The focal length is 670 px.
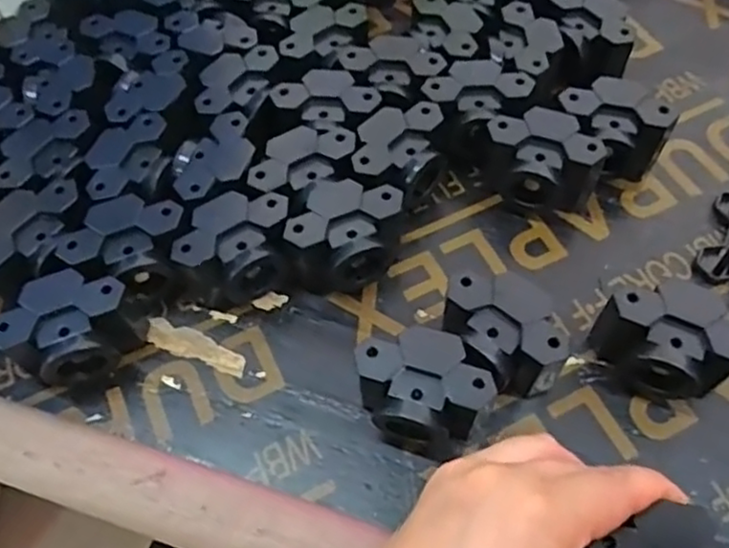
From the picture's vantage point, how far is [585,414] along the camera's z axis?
30.0cm

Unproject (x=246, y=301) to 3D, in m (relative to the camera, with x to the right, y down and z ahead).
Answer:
(-0.057, 0.013, 0.323)

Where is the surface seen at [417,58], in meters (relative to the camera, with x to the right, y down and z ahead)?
(0.029, -0.116, 0.361)

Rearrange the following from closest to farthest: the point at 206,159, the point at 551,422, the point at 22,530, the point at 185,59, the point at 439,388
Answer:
the point at 439,388 → the point at 551,422 → the point at 206,159 → the point at 185,59 → the point at 22,530

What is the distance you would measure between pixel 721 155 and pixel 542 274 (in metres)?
0.132

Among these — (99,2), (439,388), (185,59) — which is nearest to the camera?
(439,388)

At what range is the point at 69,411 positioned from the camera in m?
0.306

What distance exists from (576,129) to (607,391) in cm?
12.8

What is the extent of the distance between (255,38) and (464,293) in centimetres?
19.6

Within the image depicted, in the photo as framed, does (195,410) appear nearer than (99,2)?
Yes

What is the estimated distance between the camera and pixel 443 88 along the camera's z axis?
34.8cm

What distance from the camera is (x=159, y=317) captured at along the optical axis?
33.2 centimetres

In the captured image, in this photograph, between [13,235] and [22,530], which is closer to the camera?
[13,235]

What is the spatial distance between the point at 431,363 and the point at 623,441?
97mm

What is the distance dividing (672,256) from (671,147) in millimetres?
72

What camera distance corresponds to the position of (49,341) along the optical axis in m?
0.285

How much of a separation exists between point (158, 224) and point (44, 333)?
0.224 feet

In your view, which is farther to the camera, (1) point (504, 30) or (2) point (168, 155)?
(1) point (504, 30)

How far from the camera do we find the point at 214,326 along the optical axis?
1.079ft

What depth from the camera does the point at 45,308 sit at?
287 mm

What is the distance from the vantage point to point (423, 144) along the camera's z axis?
337mm

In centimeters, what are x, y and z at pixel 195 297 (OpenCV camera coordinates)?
(-8.5, 1.2, 33.5)

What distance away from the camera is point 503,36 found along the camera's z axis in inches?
14.65
